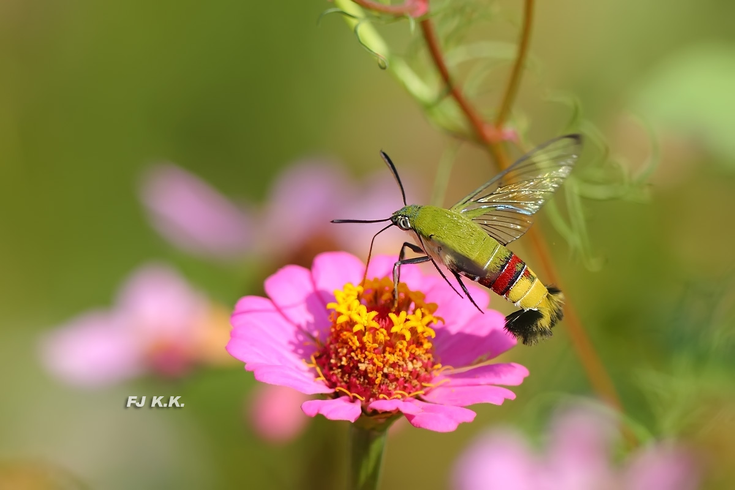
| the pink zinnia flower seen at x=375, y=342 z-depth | 19.9 cm |
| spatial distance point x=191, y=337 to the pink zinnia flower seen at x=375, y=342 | 9.1 cm |
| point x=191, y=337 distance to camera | 27.9 cm |
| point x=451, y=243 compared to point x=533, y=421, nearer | point x=451, y=243 |
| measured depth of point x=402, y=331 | 19.9 cm |
